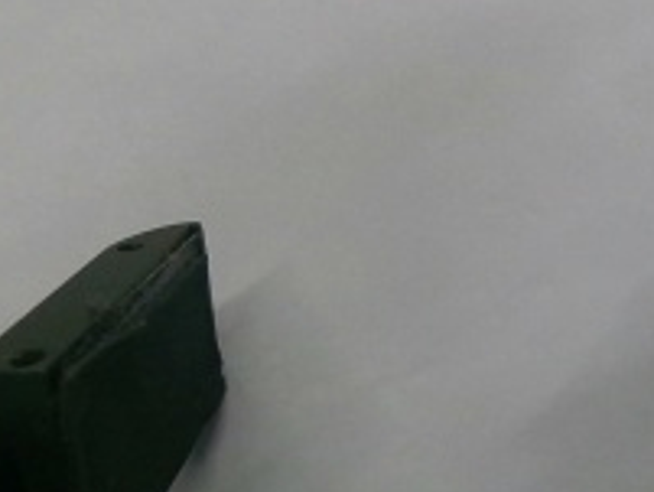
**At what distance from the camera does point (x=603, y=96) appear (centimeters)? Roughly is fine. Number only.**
12

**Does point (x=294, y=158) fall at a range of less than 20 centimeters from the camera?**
Yes

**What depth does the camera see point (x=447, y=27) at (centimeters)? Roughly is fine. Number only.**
13

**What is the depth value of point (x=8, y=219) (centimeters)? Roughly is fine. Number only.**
12

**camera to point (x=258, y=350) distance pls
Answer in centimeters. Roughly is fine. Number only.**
11

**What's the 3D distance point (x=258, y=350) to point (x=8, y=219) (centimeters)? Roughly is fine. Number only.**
5

